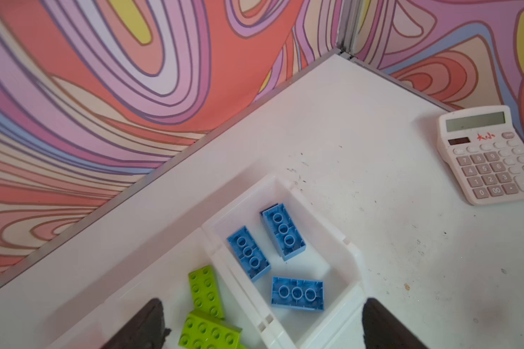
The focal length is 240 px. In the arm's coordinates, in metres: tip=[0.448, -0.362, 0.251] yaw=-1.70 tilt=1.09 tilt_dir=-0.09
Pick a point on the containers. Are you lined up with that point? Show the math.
Containers: pixel (351, 264)
Spot straight below the gripper: (272, 343)
Error right in the picture ≈ 0.092 m
Error up in the picture ≈ 0.071 m
Picture right, in the arm's axes = (cos(yaw), sin(yaw)) = (cos(-1.70), sin(-1.70)) = (-0.129, -0.992)
Picture up, in the arm's axes = (-sin(yaw), cos(yaw)) = (0.992, -0.129)
Move = error right × picture right + error up × picture up = 0.092 × (-0.129, -0.992) + 0.071 × (0.992, -0.129) = (0.059, -0.100) m
Target = tip + move = (0.448, -0.362) + (0.059, -0.100) = (0.507, -0.462) m
Distance to move = √(0.059² + (-0.100)²) = 0.116 m
Lined up (within 0.02 m)? 0.116 ≥ 0.02, so no
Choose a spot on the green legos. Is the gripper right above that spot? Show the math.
Green legos: pixel (211, 338)
Spot straight below the gripper: (272, 343)
Error right in the picture ≈ -0.069 m
Error up in the picture ≈ 0.007 m
Picture right, in the arm's axes = (cos(yaw), sin(yaw)) = (cos(-1.70), sin(-1.70)) = (-0.129, -0.992)
Picture up, in the arm's axes = (-sin(yaw), cos(yaw)) = (0.992, -0.129)
Move = error right × picture right + error up × picture up = -0.069 × (-0.129, -0.992) + 0.007 × (0.992, -0.129) = (0.016, 0.068) m
Target = tip + move = (0.448, -0.362) + (0.016, 0.068) = (0.464, -0.294) m
Distance to move = √(0.016² + 0.068²) = 0.070 m
Lined up (within 0.02 m)? 0.070 ≥ 0.02, so no
